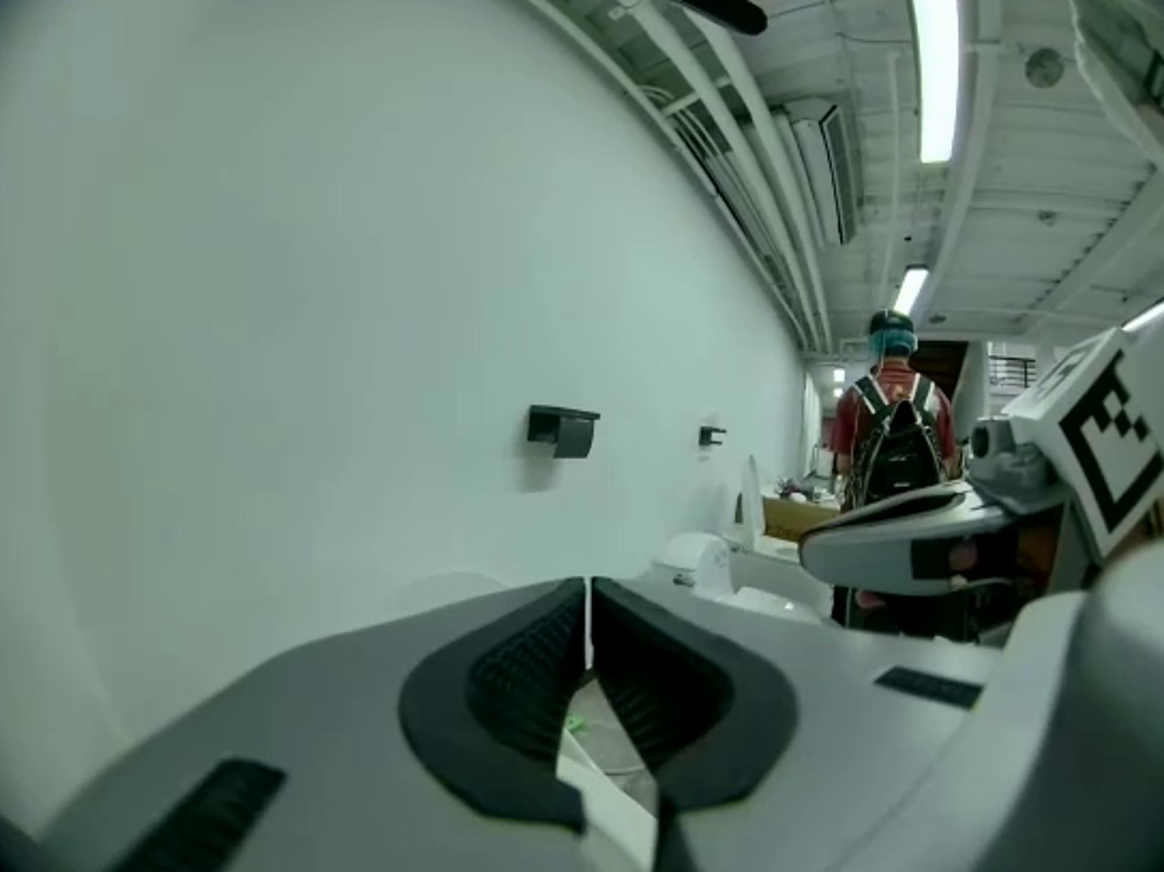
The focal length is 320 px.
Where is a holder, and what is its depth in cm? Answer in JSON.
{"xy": [562, 429], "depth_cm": 79.7}
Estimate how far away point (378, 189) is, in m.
0.501
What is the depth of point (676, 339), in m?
1.394
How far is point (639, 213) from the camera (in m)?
1.147
